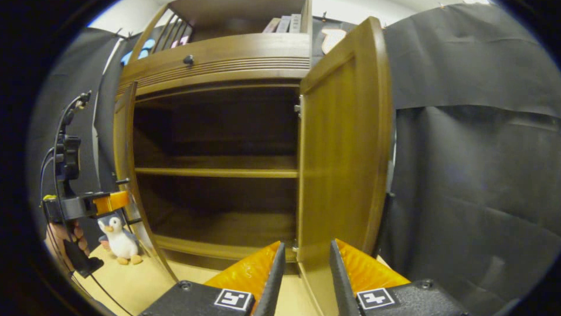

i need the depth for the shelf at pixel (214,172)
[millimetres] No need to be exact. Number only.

403

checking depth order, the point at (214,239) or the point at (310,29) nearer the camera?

point at (310,29)

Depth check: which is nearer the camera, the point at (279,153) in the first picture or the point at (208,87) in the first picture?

point at (208,87) in the first picture

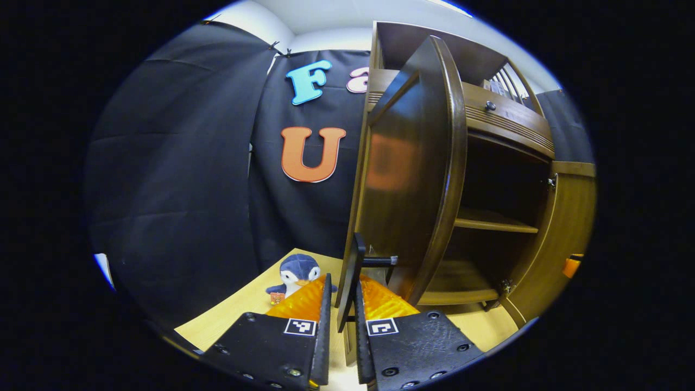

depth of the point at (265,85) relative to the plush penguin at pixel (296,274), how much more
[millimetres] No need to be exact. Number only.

324

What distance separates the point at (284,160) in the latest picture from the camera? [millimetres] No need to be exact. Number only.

749

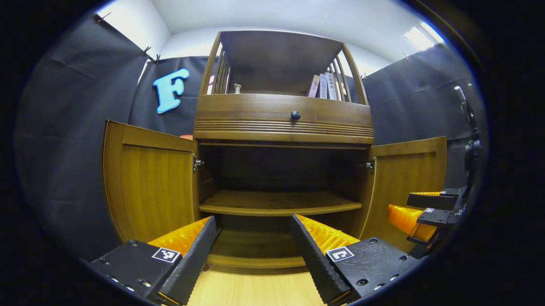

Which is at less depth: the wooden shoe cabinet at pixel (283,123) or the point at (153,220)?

point at (153,220)

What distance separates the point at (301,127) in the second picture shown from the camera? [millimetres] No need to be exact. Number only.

721

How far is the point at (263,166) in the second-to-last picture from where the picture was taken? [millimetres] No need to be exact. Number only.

737

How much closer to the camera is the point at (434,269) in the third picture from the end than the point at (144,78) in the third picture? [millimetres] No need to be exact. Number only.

173

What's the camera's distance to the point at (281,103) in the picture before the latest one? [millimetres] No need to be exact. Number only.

706

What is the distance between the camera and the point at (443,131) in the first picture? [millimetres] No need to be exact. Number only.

544

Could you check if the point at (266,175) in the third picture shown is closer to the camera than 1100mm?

Yep.

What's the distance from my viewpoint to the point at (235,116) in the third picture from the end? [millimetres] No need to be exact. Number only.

641

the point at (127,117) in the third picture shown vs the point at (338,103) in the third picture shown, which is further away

point at (127,117) in the third picture shown

